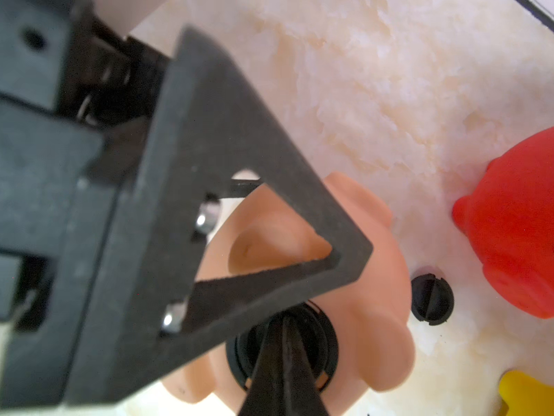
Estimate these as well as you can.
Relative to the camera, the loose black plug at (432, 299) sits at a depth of 18.0 centimetres.
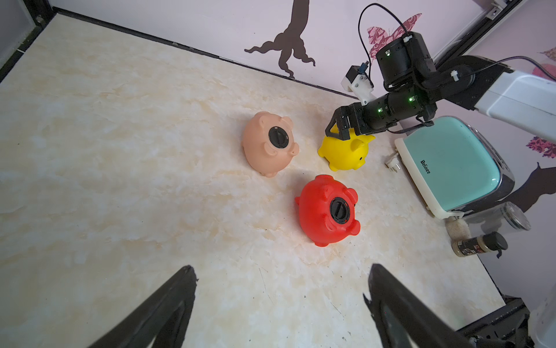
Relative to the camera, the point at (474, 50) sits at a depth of 70.7 centimetres.
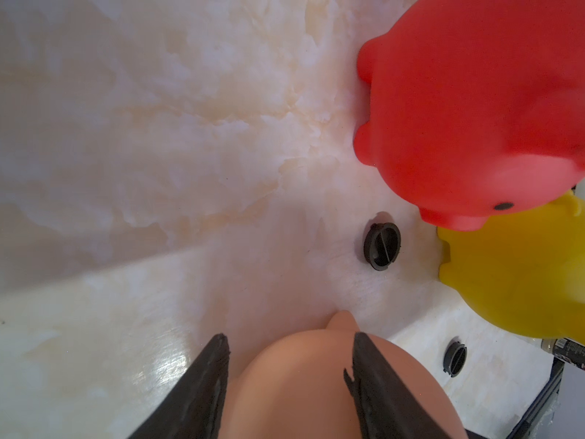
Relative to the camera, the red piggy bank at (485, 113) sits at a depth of 10.0 centimetres.
